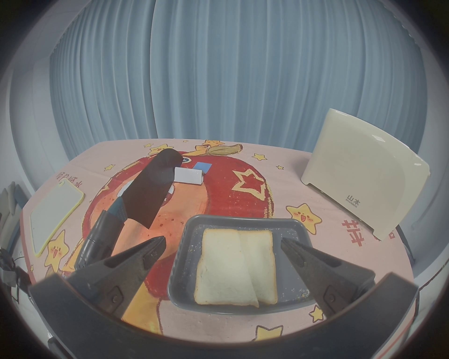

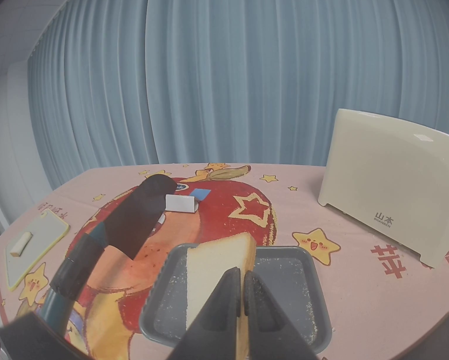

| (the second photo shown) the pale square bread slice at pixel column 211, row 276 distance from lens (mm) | 91 |
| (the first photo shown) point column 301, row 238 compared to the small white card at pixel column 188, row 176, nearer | point column 301, row 238 |
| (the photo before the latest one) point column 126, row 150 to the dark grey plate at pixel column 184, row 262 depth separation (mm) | 250 |
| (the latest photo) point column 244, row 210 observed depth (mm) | 243 |
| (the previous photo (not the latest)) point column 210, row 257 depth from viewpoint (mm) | 109 |
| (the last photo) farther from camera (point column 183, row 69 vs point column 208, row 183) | point column 183, row 69 |
